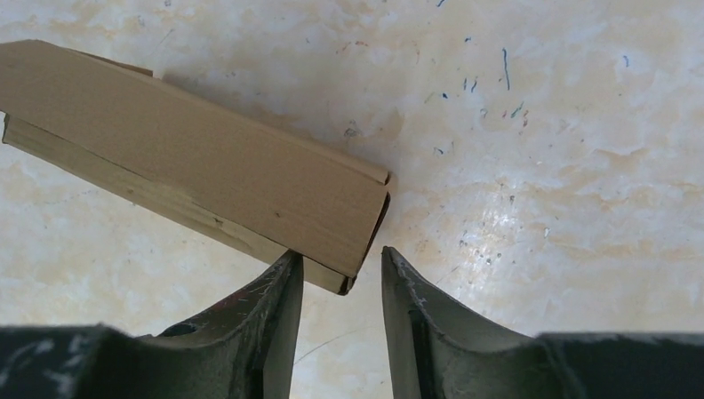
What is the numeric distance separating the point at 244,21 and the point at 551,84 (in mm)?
198

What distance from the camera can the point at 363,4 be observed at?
0.239 meters

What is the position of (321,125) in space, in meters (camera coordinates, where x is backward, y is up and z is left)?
(-0.254, 0.049, 0.020)

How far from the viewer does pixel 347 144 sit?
0.252m

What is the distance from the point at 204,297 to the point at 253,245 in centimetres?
16.6

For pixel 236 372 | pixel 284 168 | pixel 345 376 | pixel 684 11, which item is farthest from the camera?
pixel 345 376

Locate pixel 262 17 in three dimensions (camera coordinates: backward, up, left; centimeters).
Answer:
(-25.1, 11.9, 5.8)

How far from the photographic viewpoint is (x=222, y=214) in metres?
0.136

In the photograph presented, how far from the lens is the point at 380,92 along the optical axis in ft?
0.803

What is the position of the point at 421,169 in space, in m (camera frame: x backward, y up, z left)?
(-0.247, 0.019, -0.045)

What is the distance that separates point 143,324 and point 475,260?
0.833 feet

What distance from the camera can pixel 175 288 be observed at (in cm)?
28.8

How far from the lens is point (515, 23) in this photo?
8.93 inches

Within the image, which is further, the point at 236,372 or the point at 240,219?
the point at 240,219

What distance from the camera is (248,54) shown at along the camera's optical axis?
255 millimetres

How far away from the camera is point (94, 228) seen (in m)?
0.293

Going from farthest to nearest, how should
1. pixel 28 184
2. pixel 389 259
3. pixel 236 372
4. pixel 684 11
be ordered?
pixel 28 184
pixel 684 11
pixel 389 259
pixel 236 372

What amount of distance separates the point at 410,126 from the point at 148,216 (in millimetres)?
200

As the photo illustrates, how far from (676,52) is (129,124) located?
284mm

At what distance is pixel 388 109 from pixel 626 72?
0.139 m

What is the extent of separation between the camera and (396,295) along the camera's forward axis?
0.107 m

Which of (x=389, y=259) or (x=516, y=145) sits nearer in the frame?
(x=389, y=259)

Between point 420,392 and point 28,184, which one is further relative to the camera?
point 28,184
